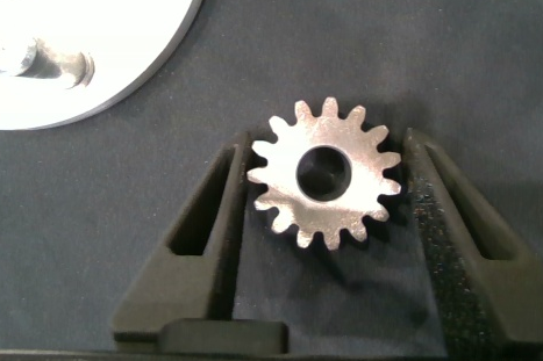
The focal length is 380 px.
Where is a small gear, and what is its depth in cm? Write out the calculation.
Pixel: (329, 213)
Opposite edges: (269, 187), (399, 154)
Apparent span = √((399 - 269)² + (187 - 154)²) = 134 px
Real span ≈ 3.8 cm
Distance = focal length × real span / apparent span = 380 × 3.8 / 134 = 10.8 cm
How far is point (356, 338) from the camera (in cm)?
13.1
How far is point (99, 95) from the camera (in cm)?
12.4
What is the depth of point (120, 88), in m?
0.12
